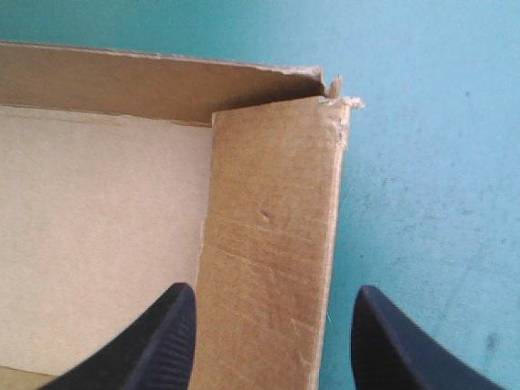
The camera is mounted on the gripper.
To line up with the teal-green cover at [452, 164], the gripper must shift right.
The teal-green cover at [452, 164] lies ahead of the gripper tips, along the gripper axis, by 0.160 m.
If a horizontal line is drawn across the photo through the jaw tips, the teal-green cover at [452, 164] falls above it.
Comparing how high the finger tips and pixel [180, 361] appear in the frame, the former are higher.
